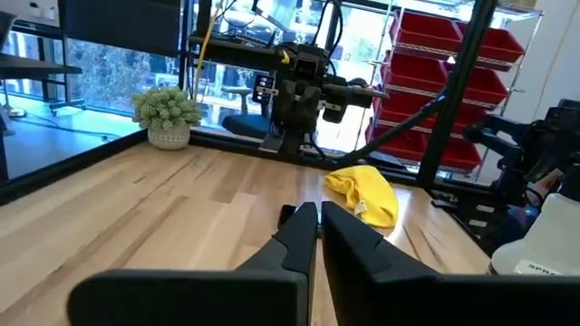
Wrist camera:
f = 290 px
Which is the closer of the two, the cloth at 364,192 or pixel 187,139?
the cloth at 364,192
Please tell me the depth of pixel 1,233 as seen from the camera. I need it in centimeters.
34.1 cm
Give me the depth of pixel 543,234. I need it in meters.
0.237 m
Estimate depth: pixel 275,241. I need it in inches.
2.8 in
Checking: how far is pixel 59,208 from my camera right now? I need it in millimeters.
407 mm
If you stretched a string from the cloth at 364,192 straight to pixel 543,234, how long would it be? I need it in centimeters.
33.7 cm
